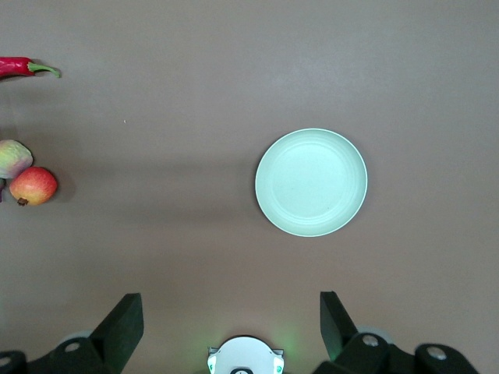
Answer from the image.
Width-wise, the green plate near column 310, row 183 comes in at 22.1 centimeters.
The distance from the camera to the red fruit near column 35, row 185 is 59.8 centimeters.
Judging by eye, the green plate near column 310, row 183 is 62.3 centimeters from the camera.
